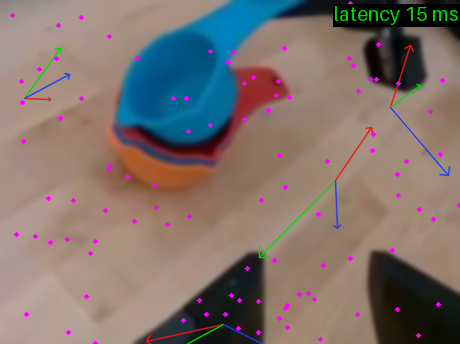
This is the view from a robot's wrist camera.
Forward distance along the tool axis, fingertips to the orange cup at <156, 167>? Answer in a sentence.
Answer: In the gripper's forward direction, the gap from the tips to the orange cup at <156, 167> measures 18.5 centimeters.
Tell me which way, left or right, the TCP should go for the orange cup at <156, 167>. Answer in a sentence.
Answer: The orange cup at <156, 167> is positioned to the gripper's left.
